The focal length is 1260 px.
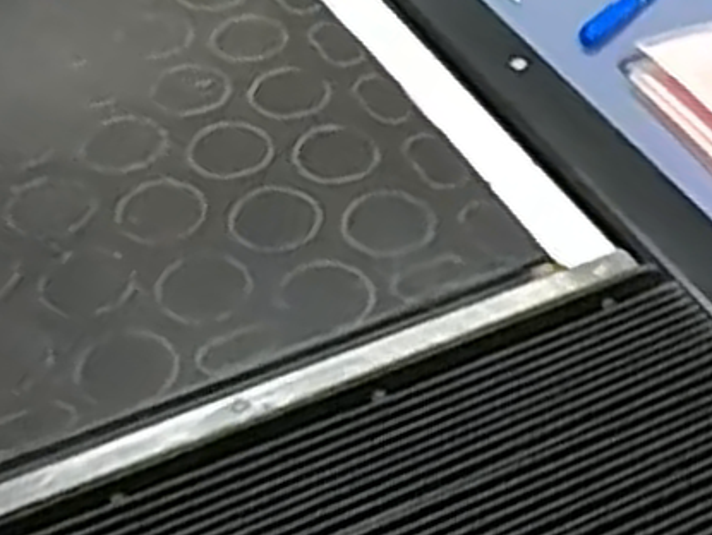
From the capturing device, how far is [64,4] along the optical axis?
71.4 centimetres

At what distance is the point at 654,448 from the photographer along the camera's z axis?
47.6 centimetres

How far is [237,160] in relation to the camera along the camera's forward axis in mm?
609

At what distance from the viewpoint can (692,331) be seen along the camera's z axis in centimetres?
50.5

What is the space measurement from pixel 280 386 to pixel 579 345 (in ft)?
0.40

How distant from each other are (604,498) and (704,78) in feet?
0.80

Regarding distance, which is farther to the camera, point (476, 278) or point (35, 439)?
point (476, 278)

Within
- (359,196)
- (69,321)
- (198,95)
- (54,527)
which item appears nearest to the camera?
(54,527)

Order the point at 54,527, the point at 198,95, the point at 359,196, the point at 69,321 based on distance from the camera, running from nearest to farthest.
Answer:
the point at 54,527 < the point at 69,321 < the point at 359,196 < the point at 198,95

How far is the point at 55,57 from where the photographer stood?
0.67 meters

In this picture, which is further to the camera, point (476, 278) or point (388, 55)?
point (388, 55)

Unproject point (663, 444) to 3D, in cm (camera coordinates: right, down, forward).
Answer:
(11.6, 6.7, 47.6)

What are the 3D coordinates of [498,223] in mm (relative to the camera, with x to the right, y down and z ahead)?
(64, -20, 569)

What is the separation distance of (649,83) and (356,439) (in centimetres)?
25.6

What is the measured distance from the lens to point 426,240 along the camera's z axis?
1.842 ft

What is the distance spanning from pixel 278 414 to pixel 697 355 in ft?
0.55

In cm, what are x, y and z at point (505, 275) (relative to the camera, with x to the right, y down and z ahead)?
(6.5, 0.3, 54.6)

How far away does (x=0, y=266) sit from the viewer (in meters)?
0.55

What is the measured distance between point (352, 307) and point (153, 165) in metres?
0.14

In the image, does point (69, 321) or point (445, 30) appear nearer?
point (69, 321)

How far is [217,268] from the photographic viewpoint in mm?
550

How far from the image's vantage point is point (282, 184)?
1.950 ft

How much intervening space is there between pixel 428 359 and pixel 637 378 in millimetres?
82
